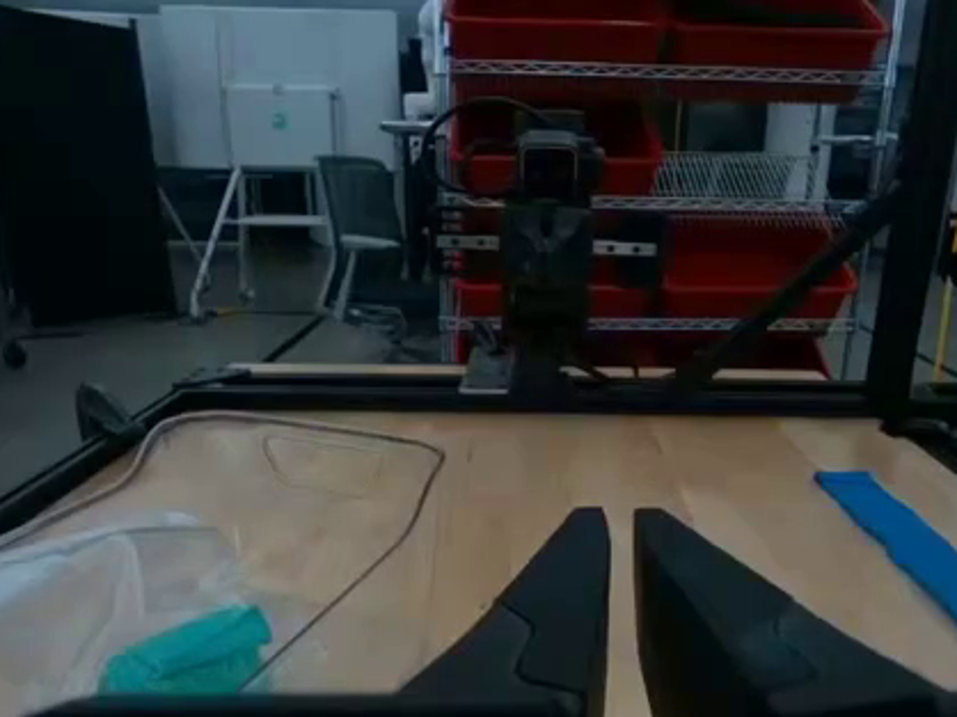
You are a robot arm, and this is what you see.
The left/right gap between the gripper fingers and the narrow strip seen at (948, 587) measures 21.8 cm to the right.
